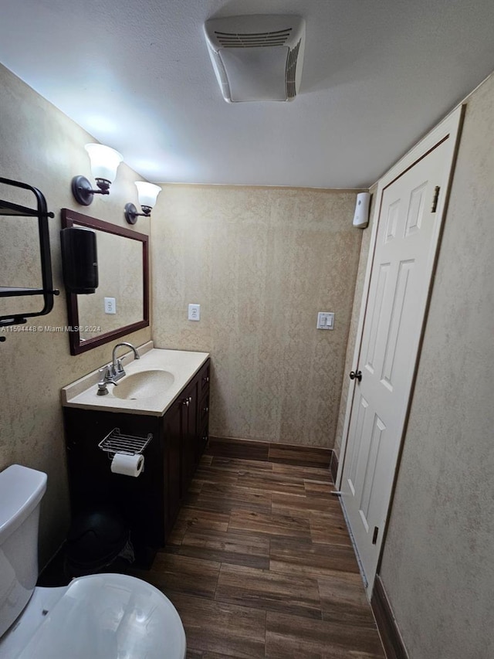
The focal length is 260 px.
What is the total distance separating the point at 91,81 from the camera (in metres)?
0.97

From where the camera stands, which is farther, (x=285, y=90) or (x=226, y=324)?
(x=226, y=324)

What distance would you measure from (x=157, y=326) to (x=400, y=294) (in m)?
1.85

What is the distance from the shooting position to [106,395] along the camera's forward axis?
143cm

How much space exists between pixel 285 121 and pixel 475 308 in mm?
1083

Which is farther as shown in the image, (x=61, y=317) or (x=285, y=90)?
(x=61, y=317)

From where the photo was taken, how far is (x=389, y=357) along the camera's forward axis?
137 centimetres

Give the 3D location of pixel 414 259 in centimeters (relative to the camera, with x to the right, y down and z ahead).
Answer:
(78, -32, 120)

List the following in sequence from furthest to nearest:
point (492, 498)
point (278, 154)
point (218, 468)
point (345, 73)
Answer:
point (218, 468) → point (278, 154) → point (345, 73) → point (492, 498)

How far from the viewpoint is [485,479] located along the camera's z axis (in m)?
0.74

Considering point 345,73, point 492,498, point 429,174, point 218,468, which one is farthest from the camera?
point 218,468

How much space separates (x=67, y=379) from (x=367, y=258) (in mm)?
1978

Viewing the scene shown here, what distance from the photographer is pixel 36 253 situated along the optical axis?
1.12 meters

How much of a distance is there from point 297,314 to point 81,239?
5.07ft

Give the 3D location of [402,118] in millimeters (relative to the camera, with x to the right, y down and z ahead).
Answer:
(664, -900, 1098)

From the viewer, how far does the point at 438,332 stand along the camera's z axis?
100 cm

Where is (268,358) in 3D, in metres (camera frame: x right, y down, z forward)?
(0.19, 0.25, 2.23)

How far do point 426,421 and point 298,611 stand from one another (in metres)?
1.14

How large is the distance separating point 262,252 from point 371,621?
7.34 feet

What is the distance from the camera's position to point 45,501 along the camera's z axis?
1263 mm

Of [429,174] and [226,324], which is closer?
[429,174]

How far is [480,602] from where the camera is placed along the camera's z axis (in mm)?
708

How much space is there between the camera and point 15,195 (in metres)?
1.00
